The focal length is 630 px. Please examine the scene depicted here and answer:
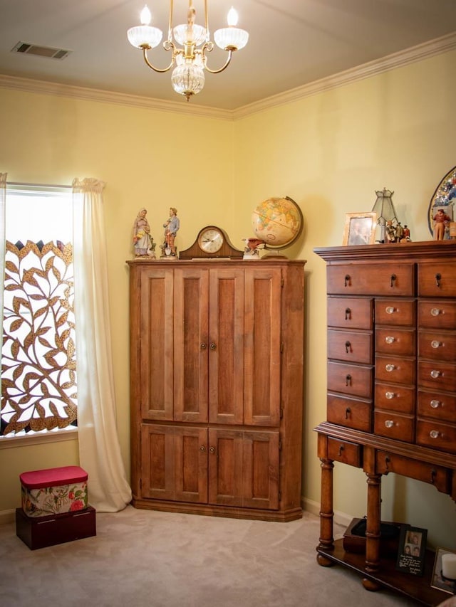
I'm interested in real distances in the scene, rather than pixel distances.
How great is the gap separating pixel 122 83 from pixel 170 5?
1248mm

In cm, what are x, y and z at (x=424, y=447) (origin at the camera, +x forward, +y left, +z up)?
(286, -89, -66)

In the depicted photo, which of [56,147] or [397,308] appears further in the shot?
[56,147]

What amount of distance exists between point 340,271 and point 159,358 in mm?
1493

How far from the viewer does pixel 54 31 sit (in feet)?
10.6

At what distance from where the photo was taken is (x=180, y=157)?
4.61 meters

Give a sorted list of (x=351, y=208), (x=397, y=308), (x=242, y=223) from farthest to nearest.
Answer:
(x=242, y=223) → (x=351, y=208) → (x=397, y=308)

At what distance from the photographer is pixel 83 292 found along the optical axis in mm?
4160

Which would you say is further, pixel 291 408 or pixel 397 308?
pixel 291 408

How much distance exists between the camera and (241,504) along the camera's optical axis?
13.3 feet

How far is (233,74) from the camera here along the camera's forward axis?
3889 mm

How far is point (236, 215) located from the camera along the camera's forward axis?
190 inches

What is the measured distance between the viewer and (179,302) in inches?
163

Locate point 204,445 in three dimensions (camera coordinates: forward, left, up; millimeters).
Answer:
(4105, 151, -927)

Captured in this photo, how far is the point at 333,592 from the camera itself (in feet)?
10.1

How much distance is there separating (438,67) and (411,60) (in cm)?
18

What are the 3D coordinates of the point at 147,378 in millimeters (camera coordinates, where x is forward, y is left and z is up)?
(4199, 534, -503)

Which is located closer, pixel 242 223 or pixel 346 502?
pixel 346 502

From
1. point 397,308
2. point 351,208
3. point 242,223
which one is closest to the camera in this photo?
point 397,308

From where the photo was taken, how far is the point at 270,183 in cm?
450

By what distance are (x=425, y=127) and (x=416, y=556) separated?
225cm

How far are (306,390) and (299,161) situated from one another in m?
1.55

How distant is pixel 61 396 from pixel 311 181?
2.19m
